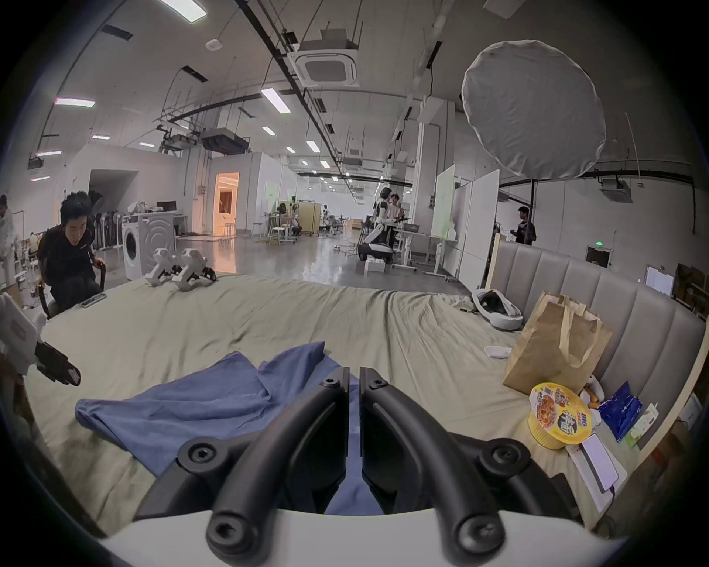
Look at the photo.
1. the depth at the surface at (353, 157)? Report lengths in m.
About 7.018 m.
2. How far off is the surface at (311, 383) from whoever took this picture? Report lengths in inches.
About 15.5 in.
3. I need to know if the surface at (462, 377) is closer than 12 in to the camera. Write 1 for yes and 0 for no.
0
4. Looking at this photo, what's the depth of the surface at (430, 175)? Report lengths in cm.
About 527.1 cm.
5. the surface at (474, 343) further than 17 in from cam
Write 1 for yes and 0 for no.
1
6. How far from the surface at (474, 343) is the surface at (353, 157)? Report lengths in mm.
About 8133 mm.
